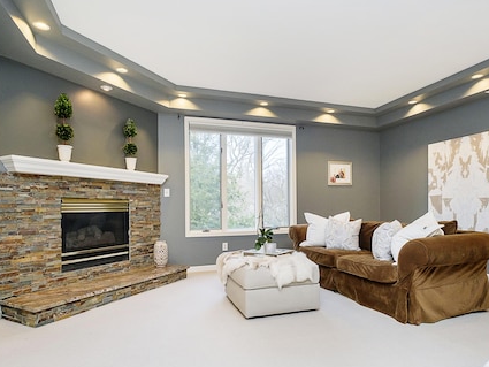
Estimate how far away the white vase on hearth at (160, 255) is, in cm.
457.0
